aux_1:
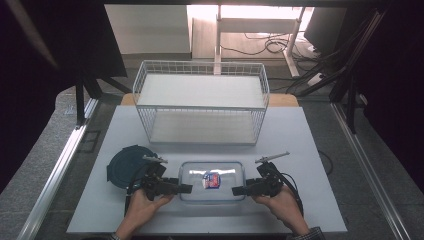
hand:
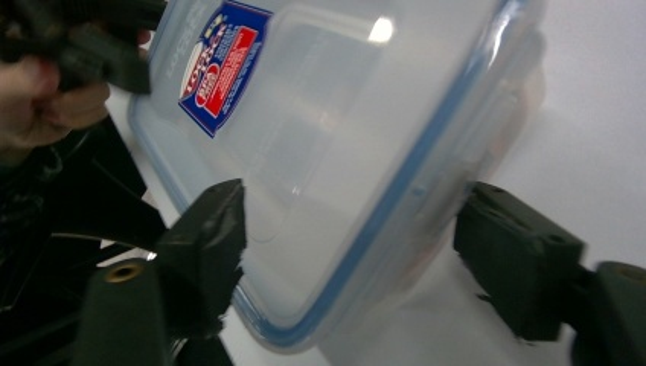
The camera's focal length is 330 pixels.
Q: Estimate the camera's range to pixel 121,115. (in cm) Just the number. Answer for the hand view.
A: 36.2
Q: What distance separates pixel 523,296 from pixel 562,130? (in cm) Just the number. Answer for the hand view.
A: 9.0
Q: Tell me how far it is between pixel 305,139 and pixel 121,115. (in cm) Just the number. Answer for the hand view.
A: 28.6
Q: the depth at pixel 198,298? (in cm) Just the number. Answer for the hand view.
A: 6.8
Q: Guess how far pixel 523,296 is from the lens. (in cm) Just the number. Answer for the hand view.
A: 6.8
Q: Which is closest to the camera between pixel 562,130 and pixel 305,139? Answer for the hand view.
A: pixel 562,130
